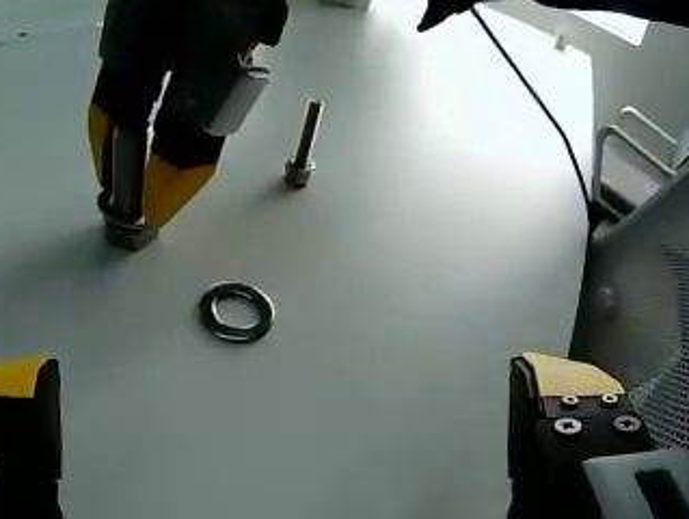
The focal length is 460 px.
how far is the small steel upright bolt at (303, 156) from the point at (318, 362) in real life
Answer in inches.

approx. 5.9 inches

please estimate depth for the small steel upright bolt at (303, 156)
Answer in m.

approx. 0.303 meters

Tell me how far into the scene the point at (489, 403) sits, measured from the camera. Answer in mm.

approx. 222 millimeters

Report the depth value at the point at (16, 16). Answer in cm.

approx. 41.5 centimeters

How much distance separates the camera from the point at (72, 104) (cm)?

approx. 30.4 centimeters

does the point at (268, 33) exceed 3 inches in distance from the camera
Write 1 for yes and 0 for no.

1

